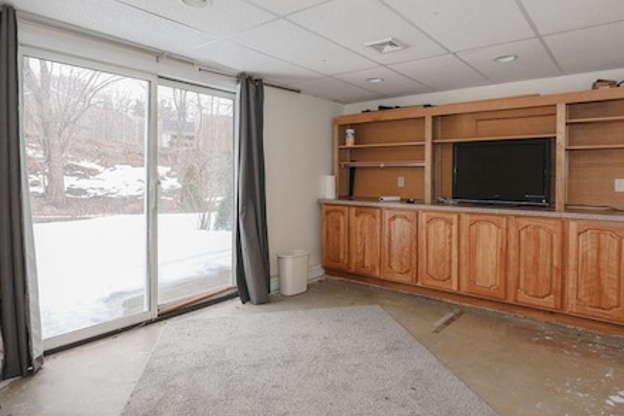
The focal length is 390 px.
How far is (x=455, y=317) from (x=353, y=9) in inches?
111

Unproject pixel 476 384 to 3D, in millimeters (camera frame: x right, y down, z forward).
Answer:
(1057, 1107, 2454)

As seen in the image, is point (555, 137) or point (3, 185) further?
point (555, 137)

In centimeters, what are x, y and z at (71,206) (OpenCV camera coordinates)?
(-182, -3, 318)

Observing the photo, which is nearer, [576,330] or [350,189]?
[576,330]

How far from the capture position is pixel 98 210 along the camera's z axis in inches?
131

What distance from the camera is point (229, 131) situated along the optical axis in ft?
13.8

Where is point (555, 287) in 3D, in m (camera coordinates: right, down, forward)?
(2.14, 0.69, 3.25)

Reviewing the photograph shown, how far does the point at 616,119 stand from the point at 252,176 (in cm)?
346

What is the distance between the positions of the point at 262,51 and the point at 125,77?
1179 millimetres

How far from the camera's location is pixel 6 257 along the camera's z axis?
2.69 metres

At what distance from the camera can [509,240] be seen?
3474 mm

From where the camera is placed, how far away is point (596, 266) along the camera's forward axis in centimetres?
302

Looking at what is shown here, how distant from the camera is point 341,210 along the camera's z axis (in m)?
4.80

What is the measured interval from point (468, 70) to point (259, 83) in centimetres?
215

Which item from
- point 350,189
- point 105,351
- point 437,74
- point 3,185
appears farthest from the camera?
point 350,189

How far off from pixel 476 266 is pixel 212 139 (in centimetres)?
296

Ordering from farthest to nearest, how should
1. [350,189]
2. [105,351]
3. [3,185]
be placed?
1. [350,189]
2. [105,351]
3. [3,185]

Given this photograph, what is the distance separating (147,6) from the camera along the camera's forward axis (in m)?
2.41

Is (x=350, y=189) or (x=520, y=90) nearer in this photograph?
(x=520, y=90)

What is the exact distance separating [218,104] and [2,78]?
181cm

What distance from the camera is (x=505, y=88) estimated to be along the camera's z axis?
393 cm

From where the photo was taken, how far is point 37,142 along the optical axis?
2.98 metres
